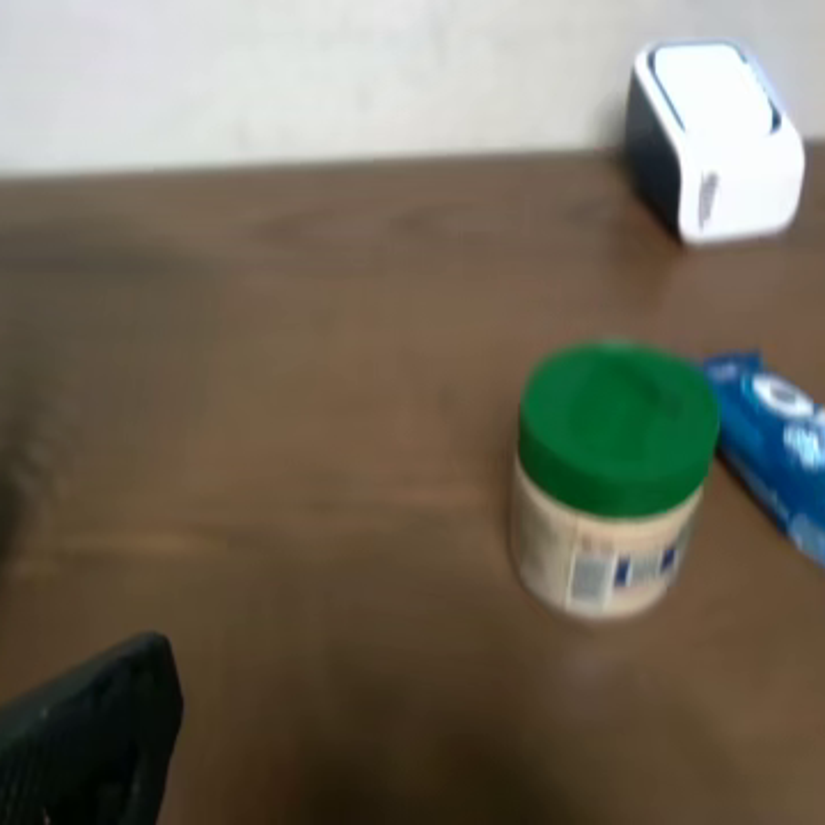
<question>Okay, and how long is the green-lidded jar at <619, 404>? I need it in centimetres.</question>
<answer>approx. 10.0 centimetres</answer>
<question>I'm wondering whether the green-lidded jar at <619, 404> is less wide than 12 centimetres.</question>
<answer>yes</answer>
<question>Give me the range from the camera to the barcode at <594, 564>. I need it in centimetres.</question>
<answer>approx. 25.4 centimetres</answer>
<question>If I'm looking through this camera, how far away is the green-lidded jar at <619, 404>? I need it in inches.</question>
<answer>approx. 9.7 inches</answer>
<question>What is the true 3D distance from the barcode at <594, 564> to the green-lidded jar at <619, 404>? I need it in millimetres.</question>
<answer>approx. 56 millimetres</answer>
